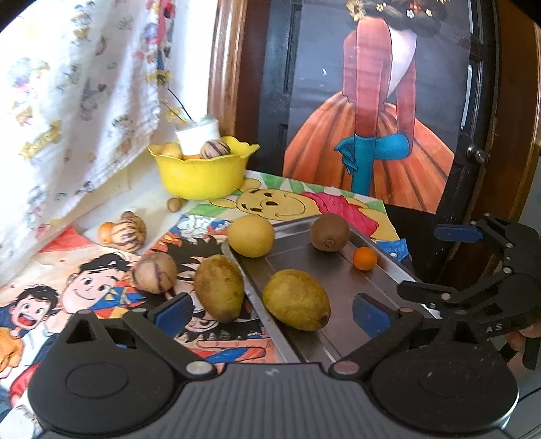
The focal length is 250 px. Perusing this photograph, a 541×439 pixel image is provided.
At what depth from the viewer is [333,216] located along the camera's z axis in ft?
1.134

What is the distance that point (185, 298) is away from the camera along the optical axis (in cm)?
13.4

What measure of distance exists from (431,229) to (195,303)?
0.920 m

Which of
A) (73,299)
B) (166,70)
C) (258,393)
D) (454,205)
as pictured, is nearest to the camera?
(258,393)

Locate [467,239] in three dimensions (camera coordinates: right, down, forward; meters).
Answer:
(0.202, 0.006, 0.203)

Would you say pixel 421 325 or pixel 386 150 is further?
pixel 386 150

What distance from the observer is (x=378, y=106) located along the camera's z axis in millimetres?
669

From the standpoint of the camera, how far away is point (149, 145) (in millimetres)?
445

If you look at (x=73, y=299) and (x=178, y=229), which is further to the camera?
(x=178, y=229)

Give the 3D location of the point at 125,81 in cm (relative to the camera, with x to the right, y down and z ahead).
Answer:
(-25.0, -25.9, 31.2)

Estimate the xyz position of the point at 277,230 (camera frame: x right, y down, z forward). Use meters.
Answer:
(0.006, -0.005, 0.381)

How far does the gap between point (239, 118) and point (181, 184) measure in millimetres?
277

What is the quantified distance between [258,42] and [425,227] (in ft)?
2.863

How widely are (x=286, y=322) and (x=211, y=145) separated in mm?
307

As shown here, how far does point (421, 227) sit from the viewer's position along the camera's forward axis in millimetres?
845

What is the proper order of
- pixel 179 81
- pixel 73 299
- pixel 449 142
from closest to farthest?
pixel 73 299, pixel 179 81, pixel 449 142

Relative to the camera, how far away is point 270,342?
0.733 ft

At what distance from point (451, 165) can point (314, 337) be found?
0.840 m

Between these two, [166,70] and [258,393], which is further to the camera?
[166,70]

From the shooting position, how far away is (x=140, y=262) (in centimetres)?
24.6

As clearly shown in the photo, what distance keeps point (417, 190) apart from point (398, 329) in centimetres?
86.3

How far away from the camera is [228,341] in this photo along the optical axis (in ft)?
0.719

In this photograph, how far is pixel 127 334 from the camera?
0.082 meters
